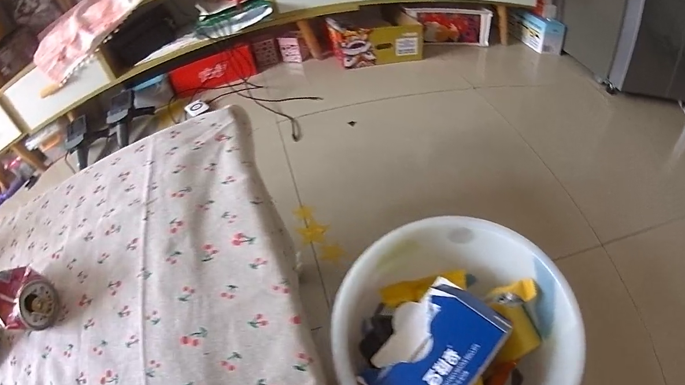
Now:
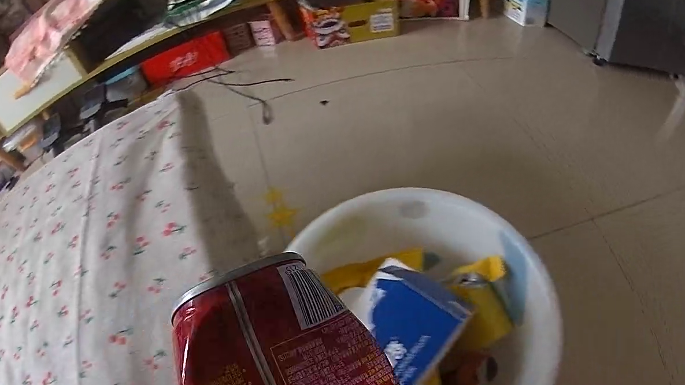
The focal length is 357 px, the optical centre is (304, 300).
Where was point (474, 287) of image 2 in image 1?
[510, 305]
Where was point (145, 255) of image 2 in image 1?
[214, 262]
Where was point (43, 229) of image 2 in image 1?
[94, 230]
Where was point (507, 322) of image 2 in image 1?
[535, 337]
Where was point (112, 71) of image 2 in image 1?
[140, 78]
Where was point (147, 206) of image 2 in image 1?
[212, 215]
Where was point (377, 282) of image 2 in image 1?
[432, 298]
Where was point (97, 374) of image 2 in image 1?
[168, 374]
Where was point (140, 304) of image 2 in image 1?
[213, 308]
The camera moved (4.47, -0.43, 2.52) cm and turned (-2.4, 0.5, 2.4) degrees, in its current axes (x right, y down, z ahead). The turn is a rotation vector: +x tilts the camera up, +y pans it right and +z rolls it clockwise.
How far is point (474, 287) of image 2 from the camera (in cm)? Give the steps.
Same point in image 1: (510, 305)
Lens distortion: too large to triangulate
Depth ≈ 23.0 cm
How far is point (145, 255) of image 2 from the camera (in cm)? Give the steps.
Same point in image 1: (214, 262)
Lens distortion: too large to triangulate
Depth ≈ 24.8 cm
